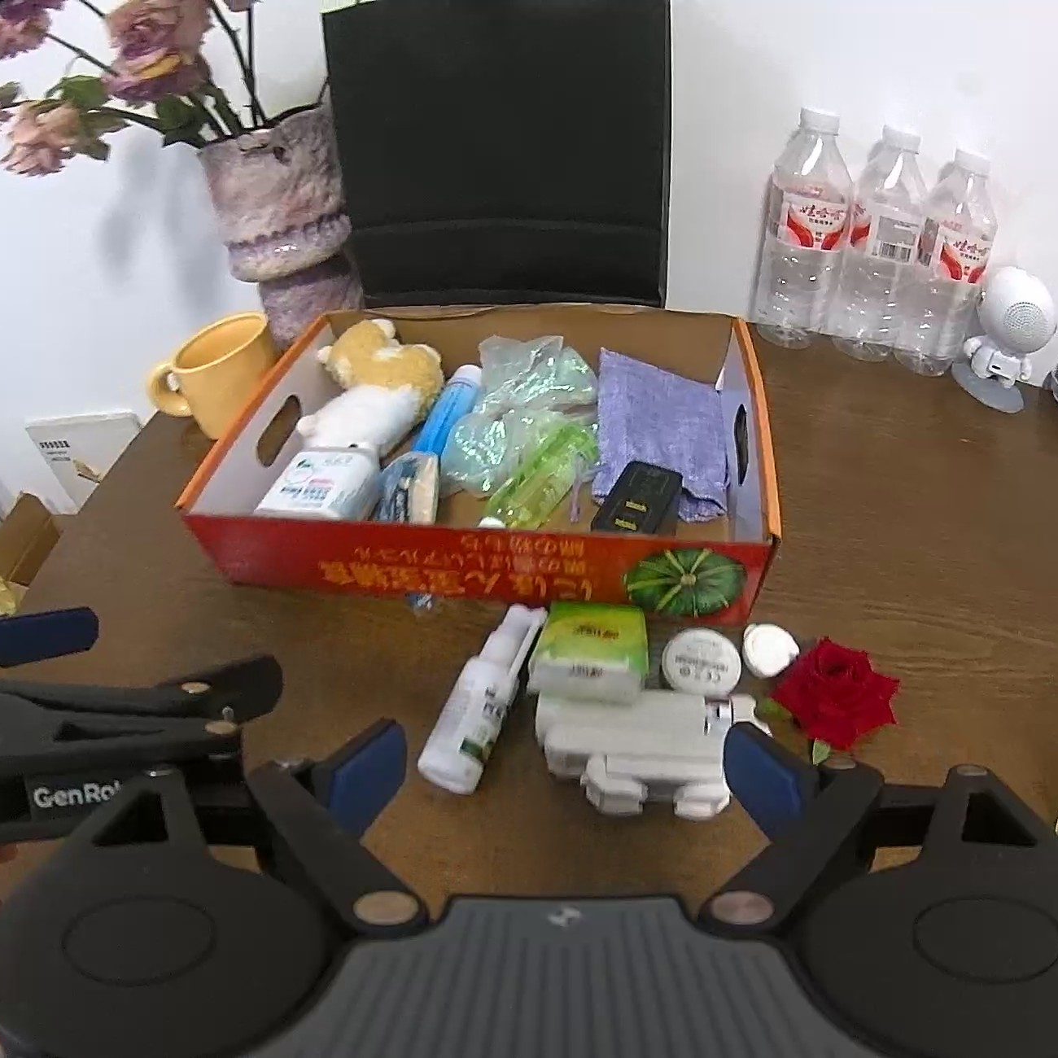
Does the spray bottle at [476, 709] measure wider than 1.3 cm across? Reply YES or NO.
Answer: YES.
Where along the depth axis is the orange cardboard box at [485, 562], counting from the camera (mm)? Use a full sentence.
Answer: The camera sees the orange cardboard box at [485, 562] at a depth of 296 mm.
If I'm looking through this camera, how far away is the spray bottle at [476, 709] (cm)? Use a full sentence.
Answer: The estimated depth of the spray bottle at [476, 709] from the camera is 26.6 cm.
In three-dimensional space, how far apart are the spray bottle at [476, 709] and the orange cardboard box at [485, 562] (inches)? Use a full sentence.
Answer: The direct distance between the spray bottle at [476, 709] and the orange cardboard box at [485, 562] works out to 2.9 in.
